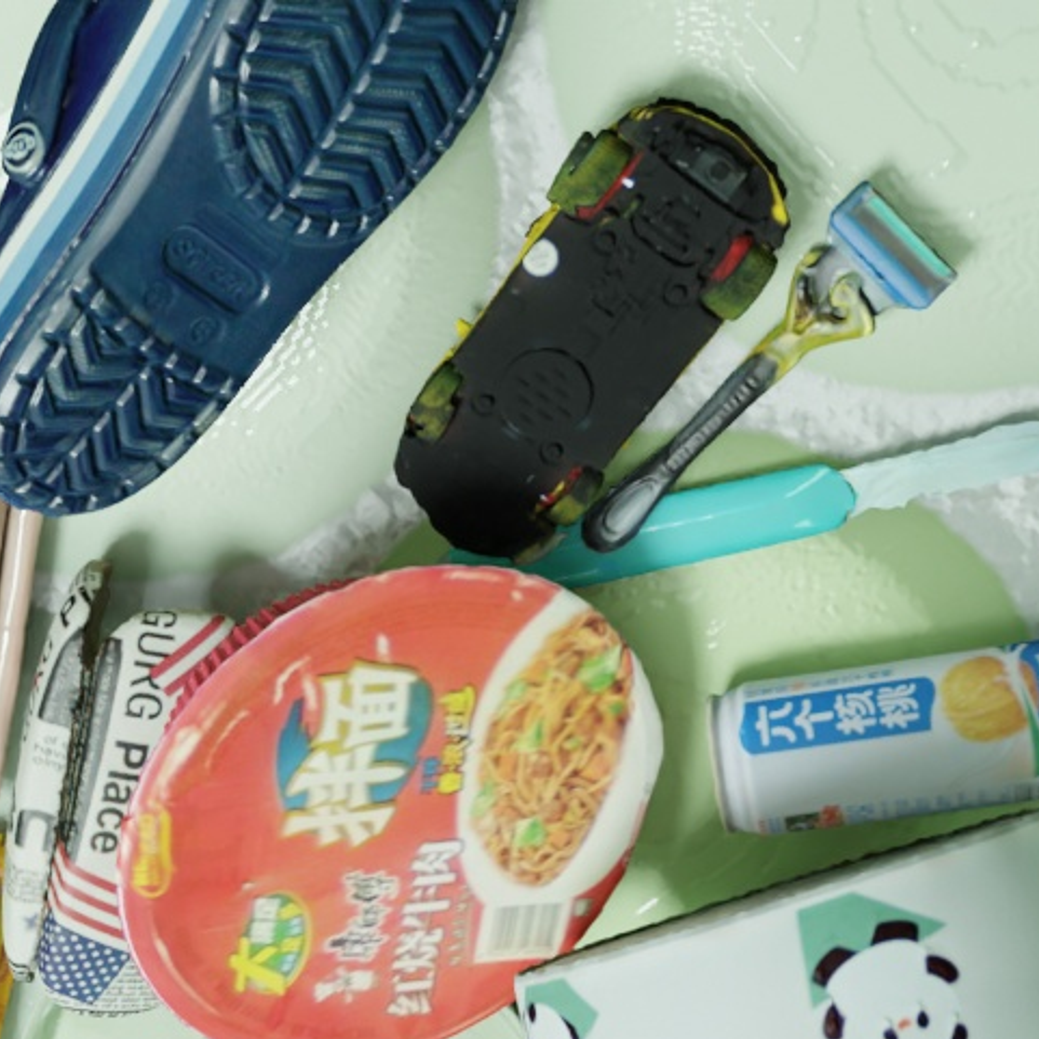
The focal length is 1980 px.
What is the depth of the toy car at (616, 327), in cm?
62.6
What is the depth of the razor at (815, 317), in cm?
63.4
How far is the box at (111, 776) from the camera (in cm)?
71.4
